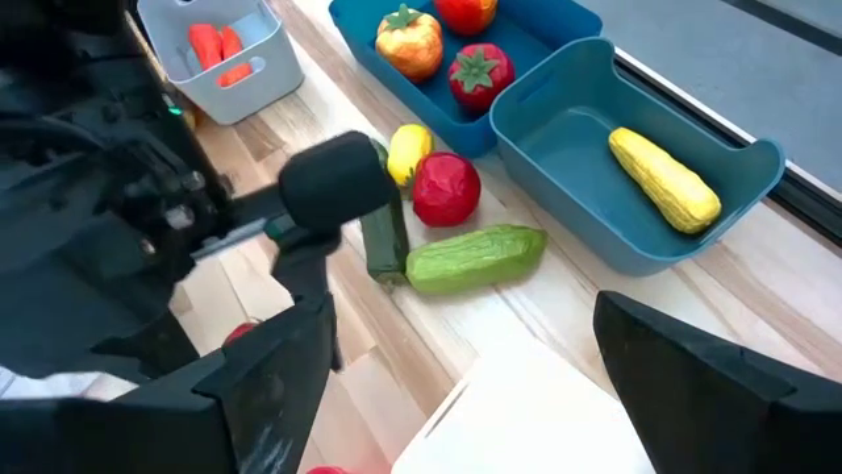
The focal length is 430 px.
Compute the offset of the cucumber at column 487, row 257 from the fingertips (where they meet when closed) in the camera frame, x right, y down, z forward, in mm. 39, -4, 249
